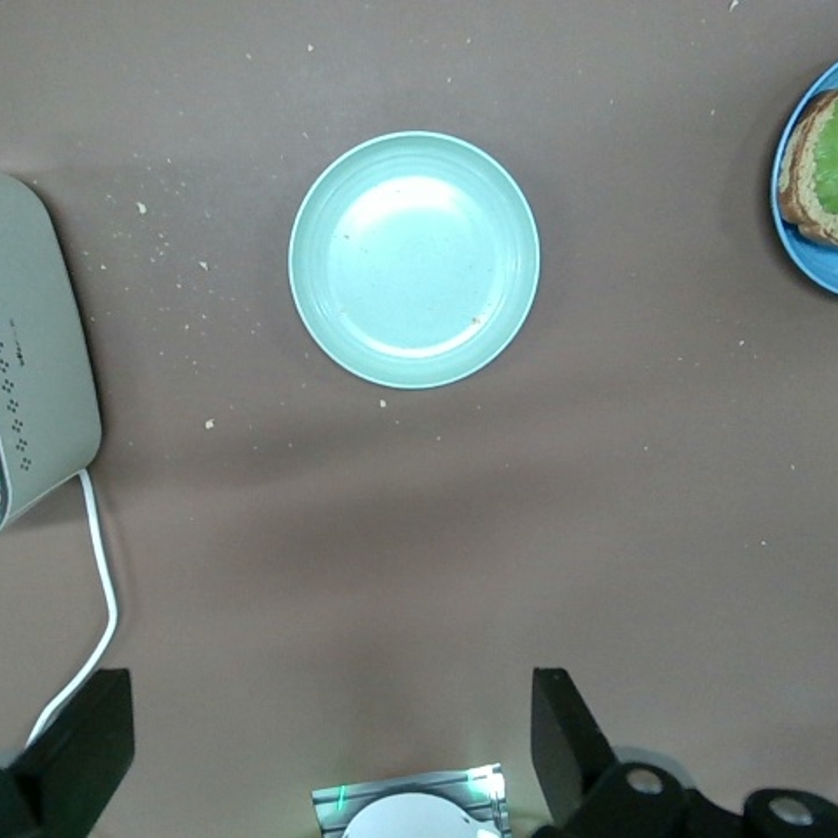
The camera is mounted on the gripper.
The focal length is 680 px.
The real-world width of the blue plate at x=416, y=236 is close to twenty centimetres.
Along the camera's viewing axis, the blue plate at x=416, y=236 is fifty-four centimetres out.
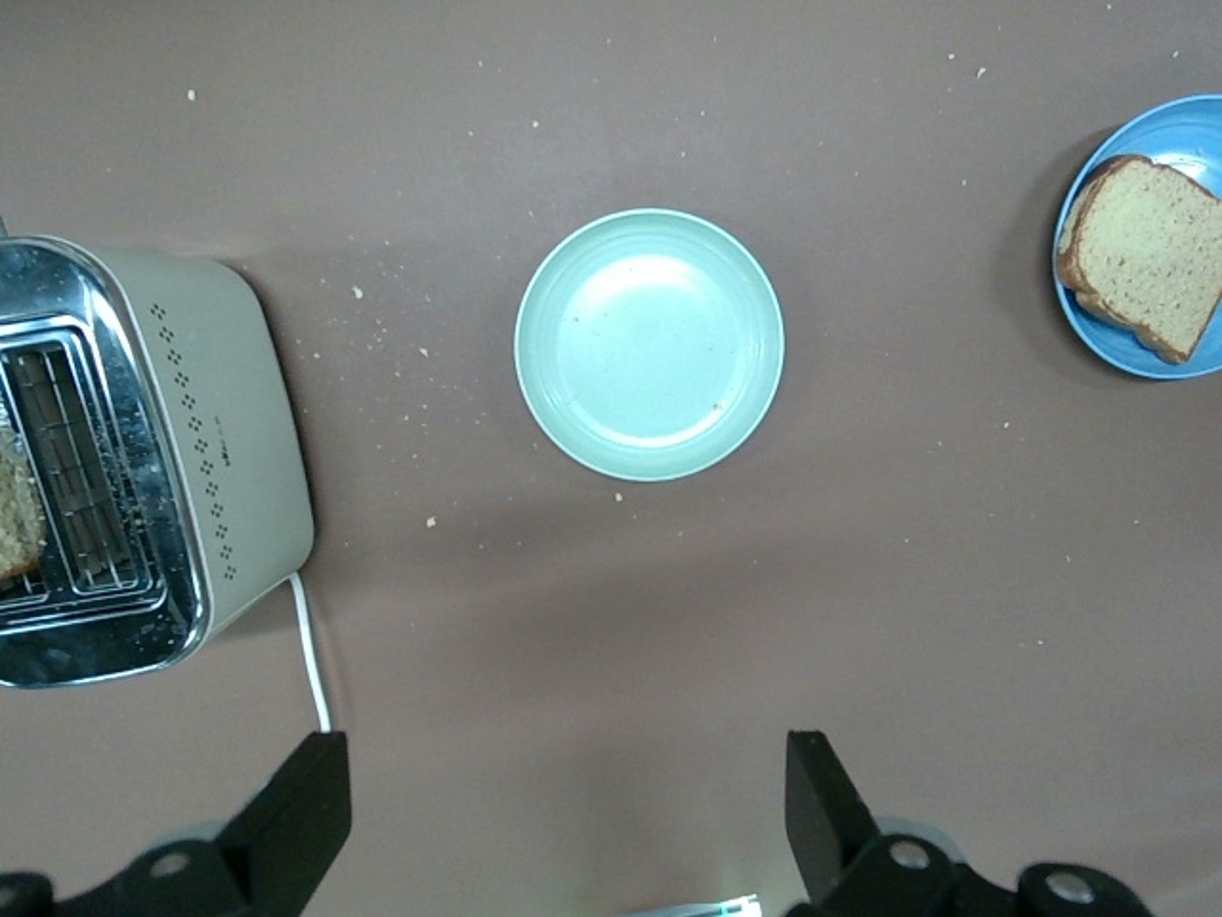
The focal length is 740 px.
Along the camera's viewing axis, the toaster is thirty-nine centimetres out.
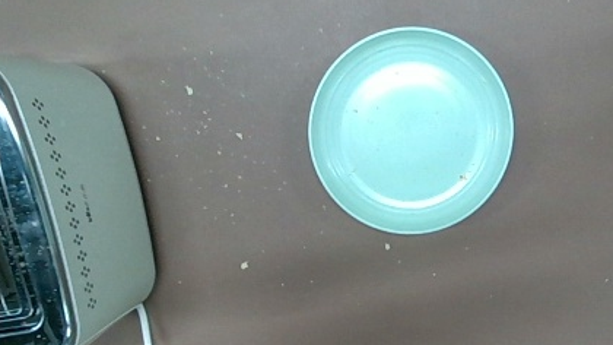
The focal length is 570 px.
Along the camera's viewing axis, the blue plate at x=412, y=120 is fifty-six centimetres out.
